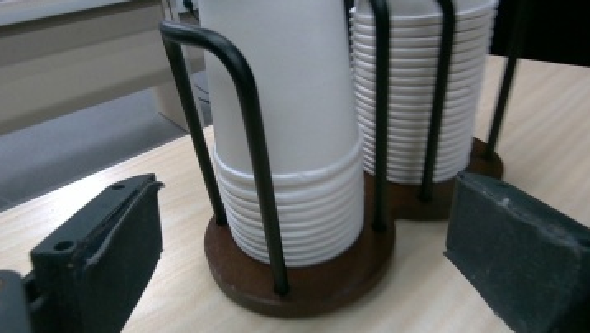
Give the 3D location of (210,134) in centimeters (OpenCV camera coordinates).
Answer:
(-8.2, -3.1, 34.0)

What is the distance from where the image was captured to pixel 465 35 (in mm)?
178

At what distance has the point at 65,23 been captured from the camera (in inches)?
46.06

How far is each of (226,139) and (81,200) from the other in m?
0.183

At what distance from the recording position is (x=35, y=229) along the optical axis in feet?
0.794

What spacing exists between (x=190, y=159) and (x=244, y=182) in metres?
0.164

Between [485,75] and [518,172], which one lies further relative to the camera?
[485,75]

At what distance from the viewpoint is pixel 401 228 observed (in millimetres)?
209

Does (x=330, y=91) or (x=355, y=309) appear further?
(x=355, y=309)

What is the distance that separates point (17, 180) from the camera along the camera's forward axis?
152.8 centimetres

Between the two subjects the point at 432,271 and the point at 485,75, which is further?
the point at 485,75

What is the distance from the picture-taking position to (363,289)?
0.555 feet

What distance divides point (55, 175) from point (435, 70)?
5.859ft

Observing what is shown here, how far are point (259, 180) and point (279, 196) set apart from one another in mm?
24

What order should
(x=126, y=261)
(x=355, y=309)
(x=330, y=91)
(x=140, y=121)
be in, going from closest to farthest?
(x=126, y=261) → (x=330, y=91) → (x=355, y=309) → (x=140, y=121)

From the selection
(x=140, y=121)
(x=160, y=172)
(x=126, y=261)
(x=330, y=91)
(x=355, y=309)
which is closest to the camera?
(x=126, y=261)

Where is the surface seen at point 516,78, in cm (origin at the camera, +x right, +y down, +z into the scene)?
(22.1, -8.8, 36.7)

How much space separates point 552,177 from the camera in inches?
9.24

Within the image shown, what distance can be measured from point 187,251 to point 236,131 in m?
0.100

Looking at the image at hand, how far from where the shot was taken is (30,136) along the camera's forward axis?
76.70 inches

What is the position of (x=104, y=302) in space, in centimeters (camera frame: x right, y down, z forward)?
(-3.7, 2.6, 6.6)

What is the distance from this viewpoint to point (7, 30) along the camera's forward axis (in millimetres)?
1090
